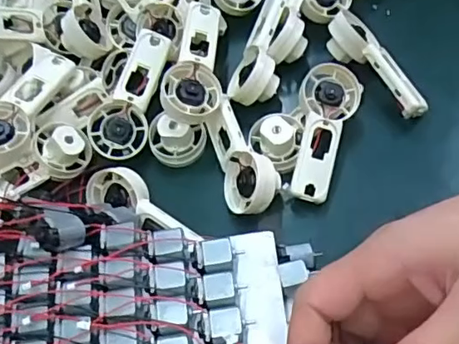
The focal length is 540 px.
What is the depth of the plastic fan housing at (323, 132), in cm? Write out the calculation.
Edge pixels: (342, 65), (295, 198)
Real size ~ 9.2 cm
Apparent size = sqrt((342 - 295)**2 + (198 - 65)**2) = 141 px
Depth = focal length * real size / apparent size = 540 * 9.2 / 141 = 35.2 cm
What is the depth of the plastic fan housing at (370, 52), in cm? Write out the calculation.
Edge pixels: (330, 21), (423, 114)
Real size ~ 9.2 cm
Apparent size = sqrt((423 - 330)**2 + (114 - 21)**2) = 132 px
Depth = focal length * real size / apparent size = 540 * 9.2 / 132 = 37.6 cm
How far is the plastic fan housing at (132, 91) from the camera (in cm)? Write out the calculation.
Edge pixels: (159, 34), (105, 158)
Real size ~ 9.5 cm
Apparent size = sqrt((159 - 105)**2 + (158 - 34)**2) = 135 px
Depth = focal length * real size / apparent size = 540 * 9.5 / 135 = 38.0 cm
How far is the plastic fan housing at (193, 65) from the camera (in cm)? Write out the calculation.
Edge pixels: (191, 3), (190, 124)
Real size ~ 8.5 cm
Apparent size = sqrt((191 - 190)**2 + (124 - 3)**2) = 121 px
Depth = focal length * real size / apparent size = 540 * 8.5 / 121 = 37.9 cm
